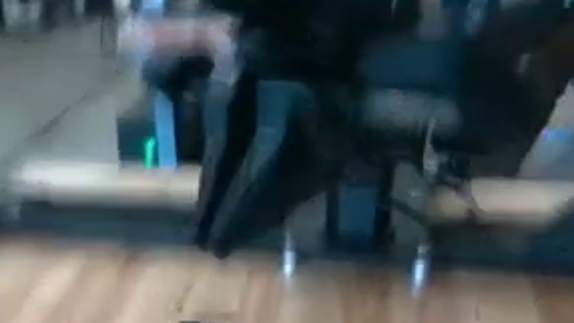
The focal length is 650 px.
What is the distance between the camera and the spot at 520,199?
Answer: 645 mm
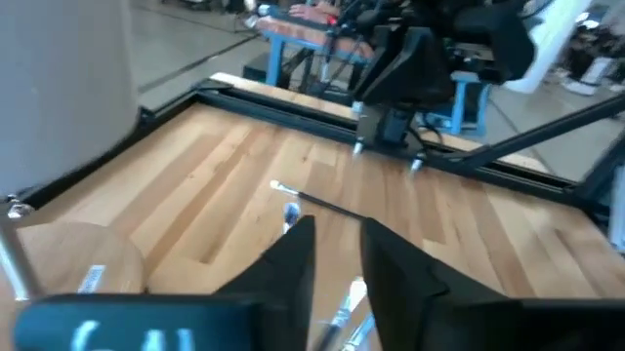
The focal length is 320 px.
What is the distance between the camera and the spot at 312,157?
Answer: 508 mm
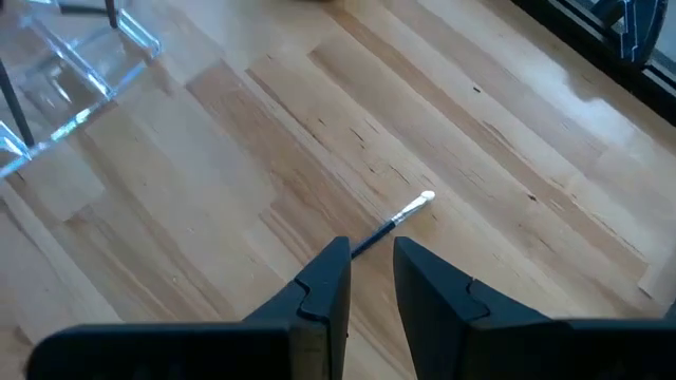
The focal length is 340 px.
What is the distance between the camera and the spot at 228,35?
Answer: 280 mm
